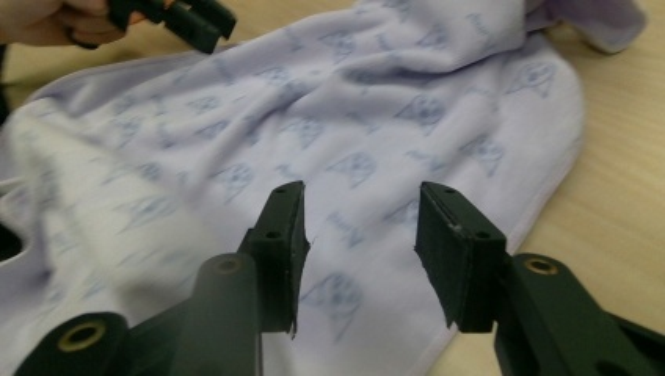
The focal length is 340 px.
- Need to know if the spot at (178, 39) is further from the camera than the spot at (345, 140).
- yes
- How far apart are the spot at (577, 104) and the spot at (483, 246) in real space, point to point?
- 193 mm
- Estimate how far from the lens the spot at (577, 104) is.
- 208 mm
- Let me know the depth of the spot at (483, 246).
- 70 mm
